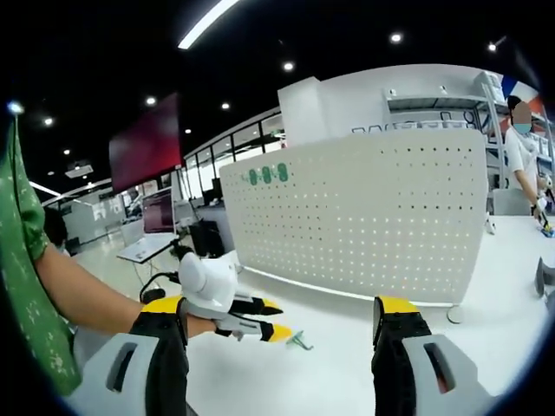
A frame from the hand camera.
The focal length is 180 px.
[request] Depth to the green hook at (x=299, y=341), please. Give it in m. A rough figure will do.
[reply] 0.29 m
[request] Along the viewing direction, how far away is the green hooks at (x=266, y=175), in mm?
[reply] 461 mm
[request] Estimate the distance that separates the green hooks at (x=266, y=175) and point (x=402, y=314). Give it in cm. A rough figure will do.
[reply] 43 cm
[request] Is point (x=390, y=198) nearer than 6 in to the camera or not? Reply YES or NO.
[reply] NO
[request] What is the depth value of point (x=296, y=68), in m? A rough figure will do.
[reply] 2.47 m
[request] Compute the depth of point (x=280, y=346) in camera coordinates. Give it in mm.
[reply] 292 mm
